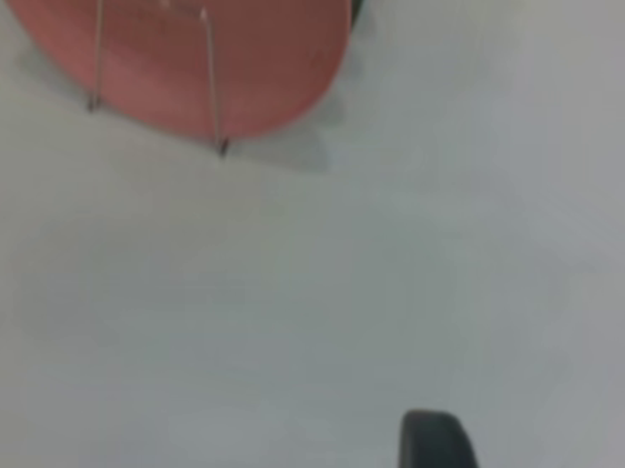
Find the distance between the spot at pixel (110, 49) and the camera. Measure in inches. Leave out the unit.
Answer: 19.9
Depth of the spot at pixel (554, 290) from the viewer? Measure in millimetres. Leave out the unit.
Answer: 507
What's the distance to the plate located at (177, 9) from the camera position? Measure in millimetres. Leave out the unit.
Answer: 479
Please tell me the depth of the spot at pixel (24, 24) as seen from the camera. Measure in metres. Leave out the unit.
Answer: 0.492
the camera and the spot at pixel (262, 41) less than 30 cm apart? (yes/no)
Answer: no
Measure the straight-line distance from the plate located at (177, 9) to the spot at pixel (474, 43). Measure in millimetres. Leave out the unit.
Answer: 219
